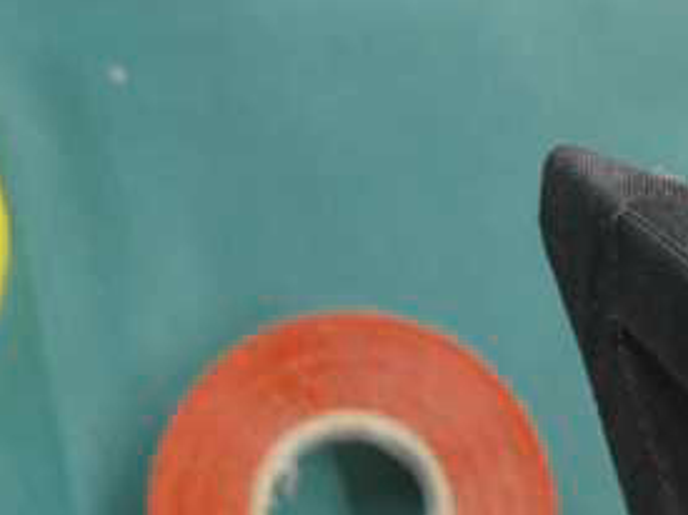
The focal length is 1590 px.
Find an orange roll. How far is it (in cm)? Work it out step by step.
Position in the image: (206, 486)
Opposite edges: (148, 487), (554, 487)
Size in pixels = 554 - 148 = 406 px
Physical size ≈ 7.5 cm
Distance = focal length * physical size / size in pixels = 1590 * 7.5 / 406 = 29.4 cm
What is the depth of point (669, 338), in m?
0.129
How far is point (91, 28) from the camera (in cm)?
34.3
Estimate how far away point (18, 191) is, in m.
0.331
